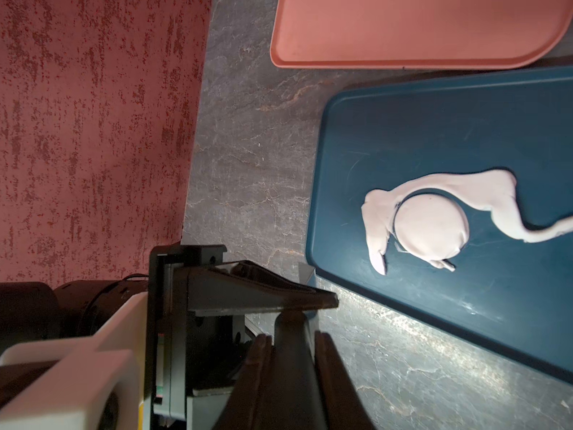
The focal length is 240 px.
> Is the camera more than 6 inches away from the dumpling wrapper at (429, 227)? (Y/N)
Y.
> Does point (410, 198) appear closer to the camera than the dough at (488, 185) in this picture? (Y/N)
N.
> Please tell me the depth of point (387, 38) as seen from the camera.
The depth is 12.5 inches.
